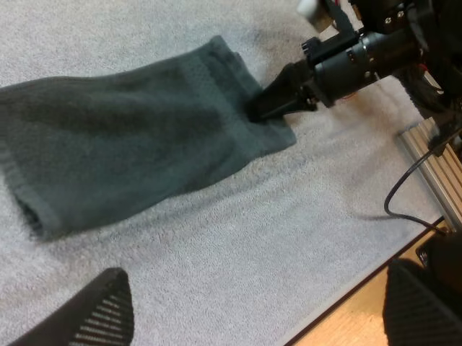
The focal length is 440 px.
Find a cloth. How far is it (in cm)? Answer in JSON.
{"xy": [99, 148], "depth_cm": 40.0}
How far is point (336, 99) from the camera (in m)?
0.448
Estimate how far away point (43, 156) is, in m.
0.376
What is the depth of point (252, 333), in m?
0.405
